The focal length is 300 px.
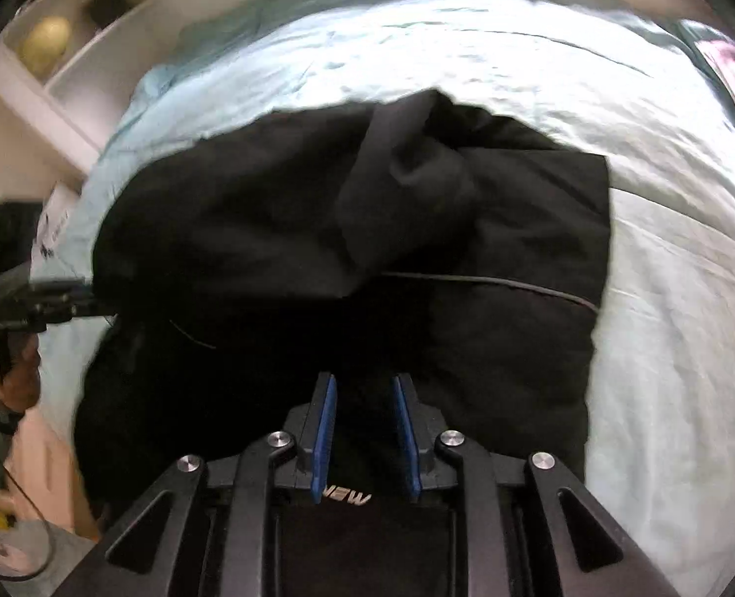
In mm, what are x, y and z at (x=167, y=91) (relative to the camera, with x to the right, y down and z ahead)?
(-621, -650, 634)

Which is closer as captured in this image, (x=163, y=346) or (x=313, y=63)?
(x=163, y=346)

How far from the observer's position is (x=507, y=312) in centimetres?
17.4

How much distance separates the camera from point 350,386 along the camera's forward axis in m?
0.19

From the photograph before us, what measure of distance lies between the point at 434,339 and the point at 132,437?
315 mm

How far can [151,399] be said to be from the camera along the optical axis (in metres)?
0.23

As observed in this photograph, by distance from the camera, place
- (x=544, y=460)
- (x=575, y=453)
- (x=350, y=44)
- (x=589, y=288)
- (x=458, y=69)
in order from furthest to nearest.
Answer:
(x=350, y=44) → (x=458, y=69) → (x=589, y=288) → (x=575, y=453) → (x=544, y=460)

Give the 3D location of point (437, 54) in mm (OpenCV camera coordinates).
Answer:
(99, -347, 325)

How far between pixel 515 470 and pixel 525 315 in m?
0.13

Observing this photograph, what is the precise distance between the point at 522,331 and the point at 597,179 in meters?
0.16

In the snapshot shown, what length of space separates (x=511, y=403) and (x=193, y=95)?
814 millimetres

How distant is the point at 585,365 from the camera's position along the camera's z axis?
0.15 metres

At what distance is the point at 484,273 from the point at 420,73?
0.31 meters

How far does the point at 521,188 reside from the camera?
0.656 ft

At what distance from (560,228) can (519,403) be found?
0.12m

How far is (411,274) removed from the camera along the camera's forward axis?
20.0cm

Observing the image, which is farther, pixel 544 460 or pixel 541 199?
pixel 541 199

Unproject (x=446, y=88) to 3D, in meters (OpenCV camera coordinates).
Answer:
(0.094, -0.251, 0.294)

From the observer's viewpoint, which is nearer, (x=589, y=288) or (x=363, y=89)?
(x=589, y=288)

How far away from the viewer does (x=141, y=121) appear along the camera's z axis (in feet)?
1.98

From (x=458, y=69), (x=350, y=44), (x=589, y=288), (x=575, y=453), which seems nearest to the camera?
(x=575, y=453)

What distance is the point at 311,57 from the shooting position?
1.344 ft

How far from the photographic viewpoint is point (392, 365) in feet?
0.62
